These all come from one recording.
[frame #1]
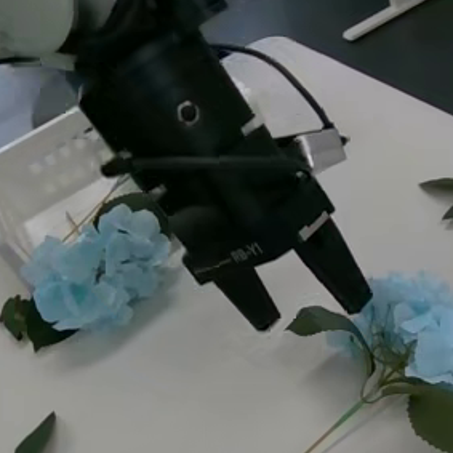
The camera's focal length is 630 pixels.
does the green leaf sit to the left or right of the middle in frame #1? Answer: left
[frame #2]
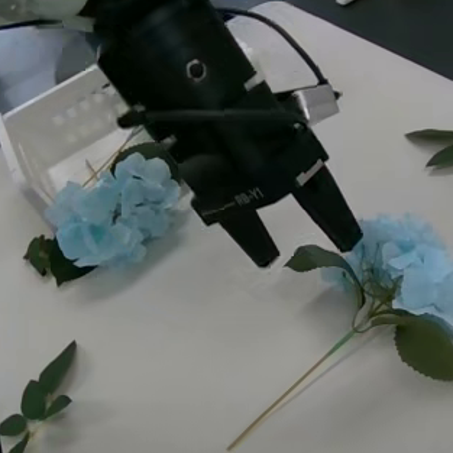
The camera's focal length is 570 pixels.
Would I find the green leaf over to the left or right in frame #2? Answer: left
